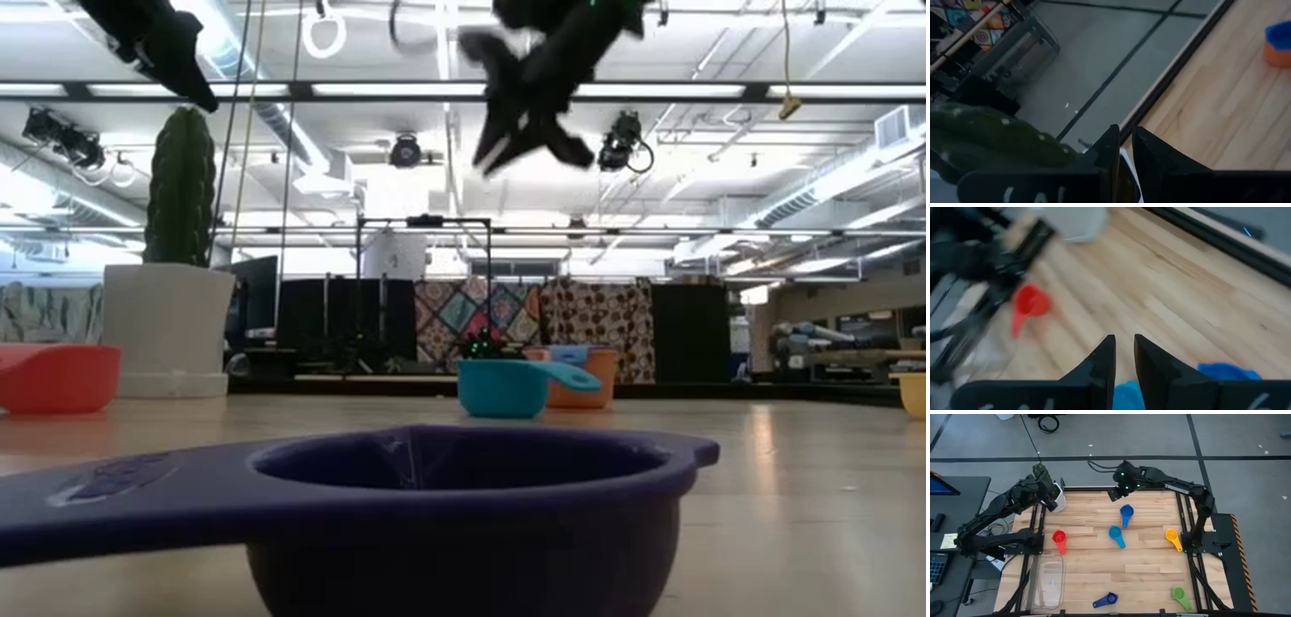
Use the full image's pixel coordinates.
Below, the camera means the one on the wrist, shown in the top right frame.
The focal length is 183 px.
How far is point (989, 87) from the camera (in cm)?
192.2
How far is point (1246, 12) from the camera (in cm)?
49.0
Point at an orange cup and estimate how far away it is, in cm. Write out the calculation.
Position in the image: (1278, 55)
Edge pixels: (1277, 23), (1277, 66)
Apparent size = 66 - 23 = 43 px
Actual size ≈ 8.5 cm
Distance = focal length × actual size / apparent size = 183 × 8.5 / 43 = 36.2 cm
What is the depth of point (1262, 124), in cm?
33.7
